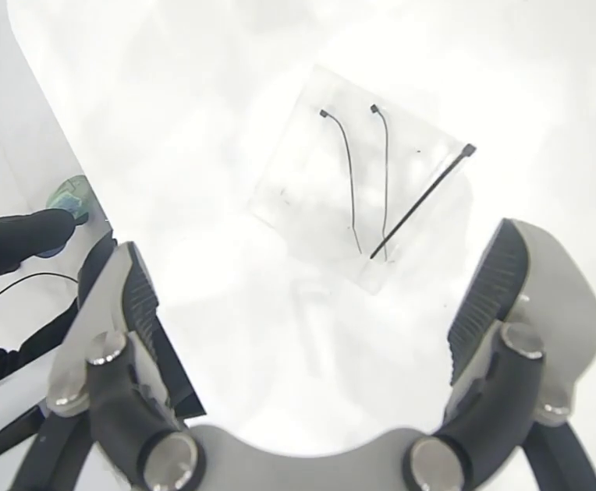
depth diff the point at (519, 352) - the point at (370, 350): -17.7 cm
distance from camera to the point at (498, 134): 18.6 cm
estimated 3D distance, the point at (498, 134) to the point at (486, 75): 3.3 cm
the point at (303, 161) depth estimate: 23.0 cm
